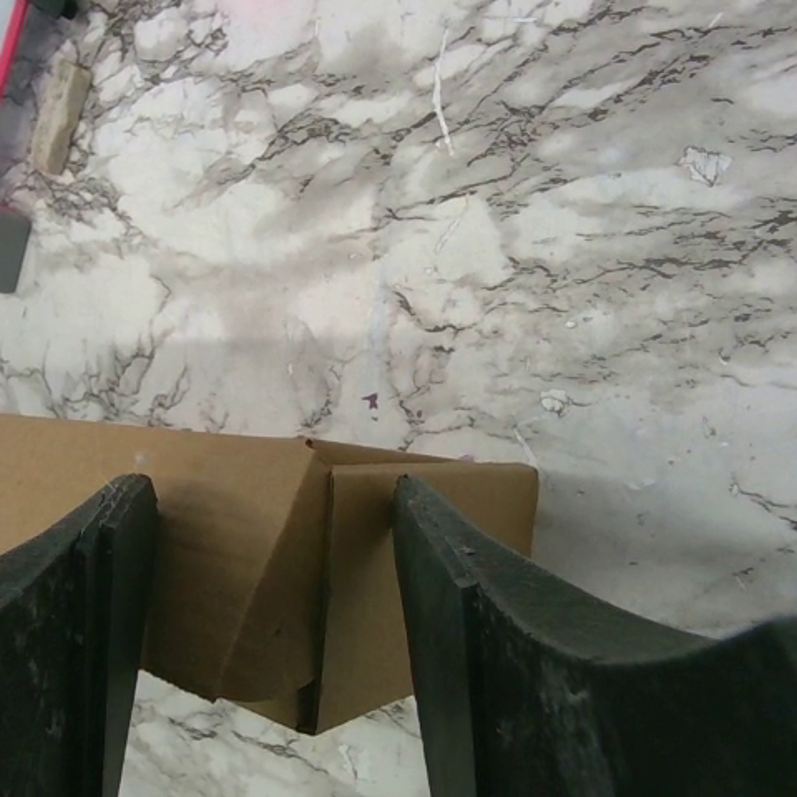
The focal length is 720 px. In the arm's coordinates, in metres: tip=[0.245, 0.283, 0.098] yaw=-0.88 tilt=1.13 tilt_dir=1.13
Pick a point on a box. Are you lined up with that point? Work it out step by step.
Box: pixel (278, 638)
Going straight down, the gripper lands at: (274, 494)
Error right in the picture ≈ 0.012 m
Error up in the picture ≈ -0.026 m
Picture right, in the arm's axes = (cos(yaw), sin(yaw)) = (cos(-0.88), sin(-0.88)) = (0.637, -0.771)
Picture up, in the arm's axes = (-sin(yaw), cos(yaw)) = (0.771, 0.637)
Move = error right × picture right + error up × picture up = 0.012 × (0.637, -0.771) + (-0.026) × (0.771, 0.637) = (-0.012, -0.026) m
New position = tip + move = (0.245, 0.283) + (-0.012, -0.026) = (0.233, 0.257) m
Distance to move = √((-0.012)² + (-0.026)²) = 0.029 m
Lined up (within 0.02 m)? 0.029 ≥ 0.02, so no
